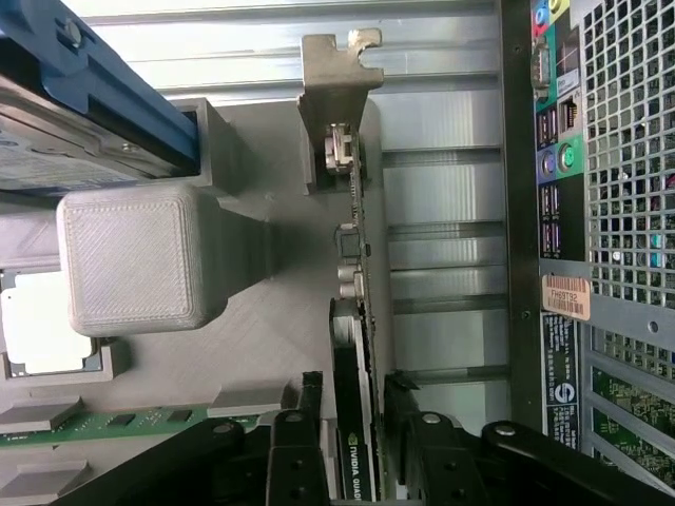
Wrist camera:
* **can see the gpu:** yes
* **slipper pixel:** no slipper in view
